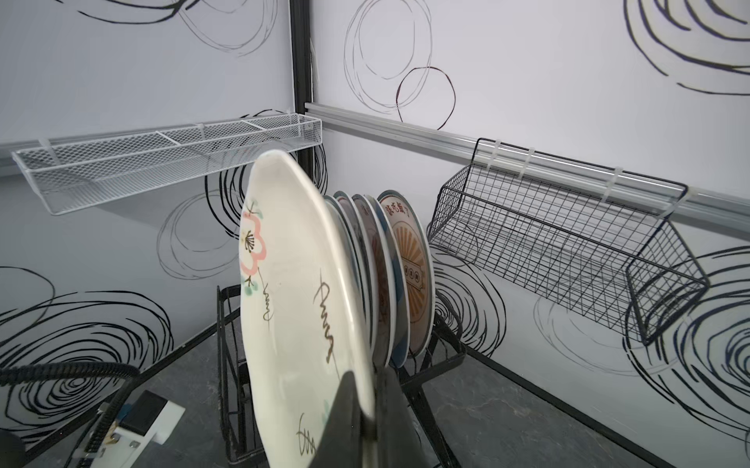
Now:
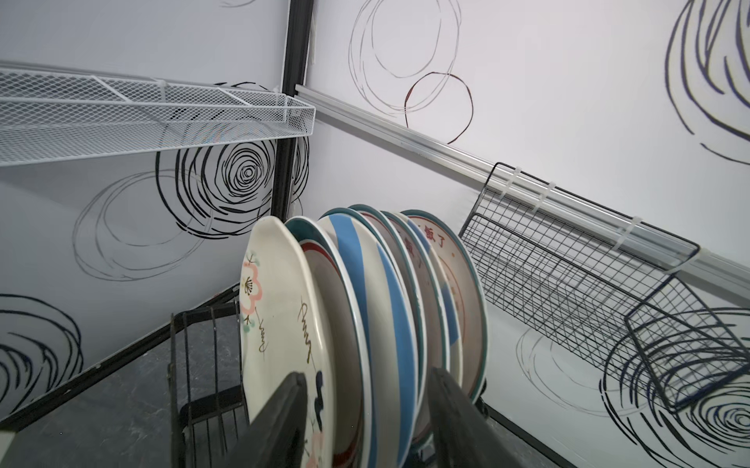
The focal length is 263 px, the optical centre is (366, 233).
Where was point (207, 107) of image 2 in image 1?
[235, 137]
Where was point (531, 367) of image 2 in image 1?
[550, 331]
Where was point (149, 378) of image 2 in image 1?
[217, 351]
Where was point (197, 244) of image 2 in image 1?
hidden
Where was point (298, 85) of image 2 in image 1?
[307, 104]
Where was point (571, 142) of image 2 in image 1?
[548, 106]
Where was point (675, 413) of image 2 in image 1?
[710, 366]
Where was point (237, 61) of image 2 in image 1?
[255, 95]
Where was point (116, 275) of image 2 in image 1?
[188, 274]
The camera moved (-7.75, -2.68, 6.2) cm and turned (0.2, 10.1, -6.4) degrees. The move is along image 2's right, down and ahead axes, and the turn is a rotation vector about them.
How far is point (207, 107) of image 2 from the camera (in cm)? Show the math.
Same point in image 1: (235, 137)
Lens distortion: small, but non-square pixels can throw off triangulation
Estimated depth ≈ 39.9 cm
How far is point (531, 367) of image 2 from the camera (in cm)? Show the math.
Same point in image 1: (550, 331)
Lens distortion: small, but non-square pixels can throw off triangulation
Estimated depth ≈ 51.9 cm
